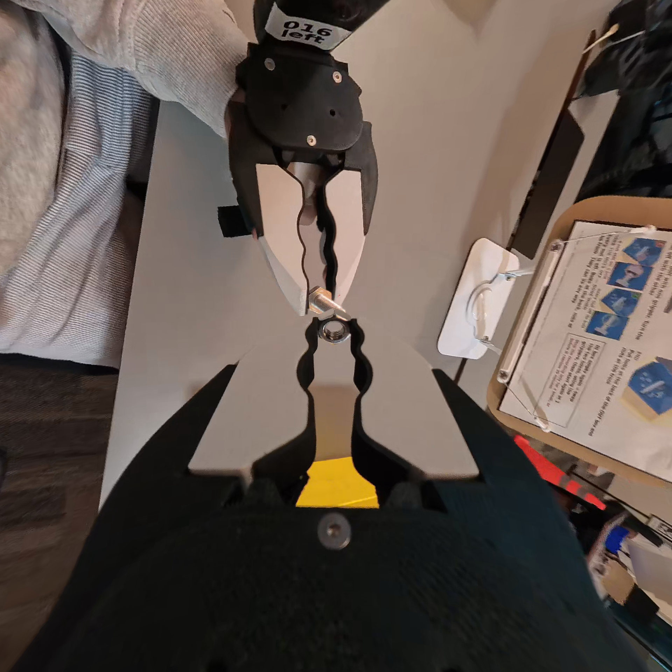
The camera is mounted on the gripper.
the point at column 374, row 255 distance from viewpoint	412 millimetres
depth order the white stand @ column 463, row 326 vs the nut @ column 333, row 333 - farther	the white stand
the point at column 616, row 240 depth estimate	356 millimetres
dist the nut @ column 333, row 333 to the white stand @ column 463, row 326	488 millimetres
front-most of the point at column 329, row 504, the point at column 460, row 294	the point at column 329, row 504
